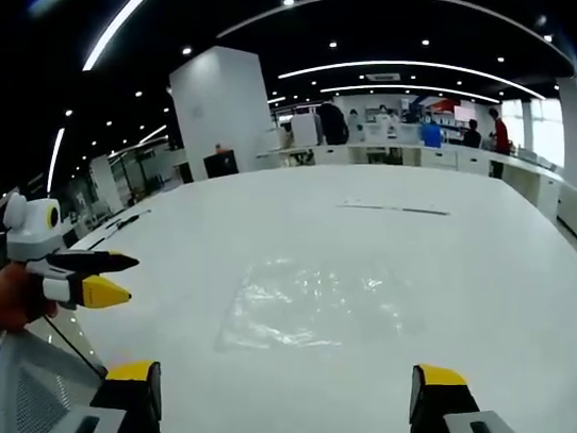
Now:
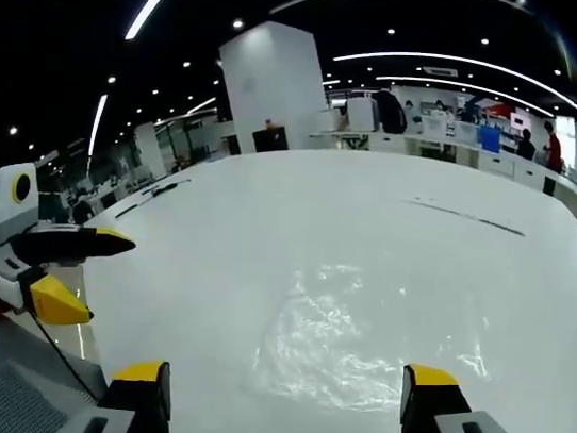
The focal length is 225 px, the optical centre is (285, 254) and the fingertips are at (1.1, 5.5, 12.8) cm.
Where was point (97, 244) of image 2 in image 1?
[110, 263]
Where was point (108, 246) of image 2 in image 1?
[118, 264]
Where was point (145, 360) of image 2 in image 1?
[135, 360]
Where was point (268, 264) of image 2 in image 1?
[229, 269]
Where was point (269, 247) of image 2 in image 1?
[228, 256]
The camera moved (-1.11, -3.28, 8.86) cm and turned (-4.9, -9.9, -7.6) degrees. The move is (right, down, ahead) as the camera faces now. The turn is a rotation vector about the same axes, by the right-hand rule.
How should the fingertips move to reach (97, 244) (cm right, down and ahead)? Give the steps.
Match in image 1: (110, 263)
Lens distortion: too large to triangulate
Depth by eye ~ 16.9 cm
Right of the camera ~ -19.1 cm
Down from the camera ~ -1.0 cm
Offset = (right, down, depth) - fingertips = (-19.1, -1.0, 16.9) - (1.1, 5.5, 12.8) = (-20.2, -6.5, 4.1) cm
Between the fingers? no
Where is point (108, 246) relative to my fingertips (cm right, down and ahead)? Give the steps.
Match in image 1: (118, 264)
Lens distortion: too large to triangulate
Depth by eye ~ 17.9 cm
Right of the camera ~ -18.3 cm
Down from the camera ~ -0.8 cm
Offset = (right, down, depth) - fingertips = (-18.3, -0.8, 17.9) - (1.1, 5.5, 12.8) = (-19.4, -6.3, 5.1) cm
Between the fingers? no
